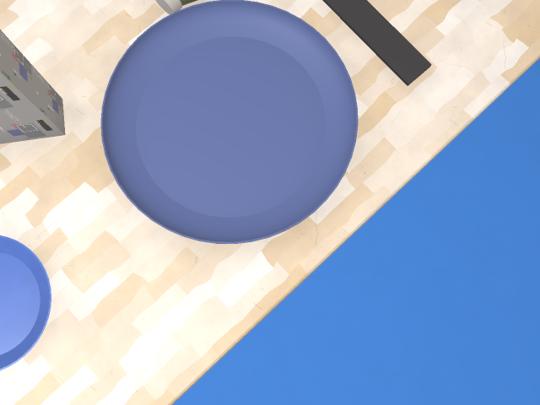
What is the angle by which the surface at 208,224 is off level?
22 deg.

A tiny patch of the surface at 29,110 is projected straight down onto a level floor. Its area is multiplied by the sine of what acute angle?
0 deg.

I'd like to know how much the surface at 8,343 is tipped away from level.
0 deg.

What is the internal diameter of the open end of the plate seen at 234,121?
26.3 cm.

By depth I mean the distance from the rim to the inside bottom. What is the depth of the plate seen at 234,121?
2.4 cm.

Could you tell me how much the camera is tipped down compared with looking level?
77 deg.

